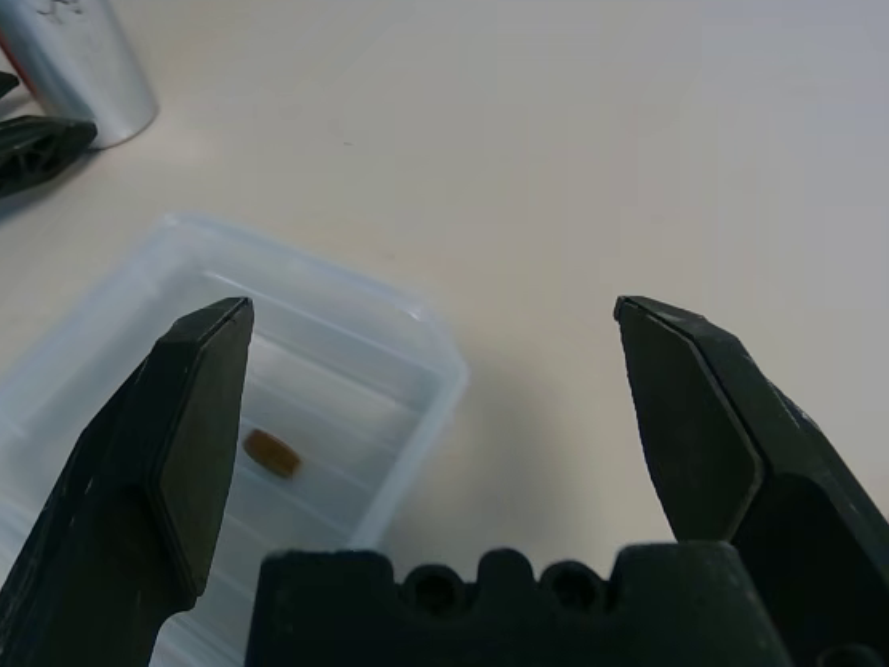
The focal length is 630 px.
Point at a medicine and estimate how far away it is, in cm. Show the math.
Location: (271, 455)
Edge pixels: (246, 437), (297, 471)
Apparent size = sqrt((297 - 246)^2 + (471 - 437)^2) = 61 px
Real size ≈ 1.9 cm
Distance = focal length * real size / apparent size = 630 * 1.9 / 61 = 19.6 cm
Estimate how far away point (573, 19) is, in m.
0.33
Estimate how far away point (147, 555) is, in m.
0.08
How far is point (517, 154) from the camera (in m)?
0.27
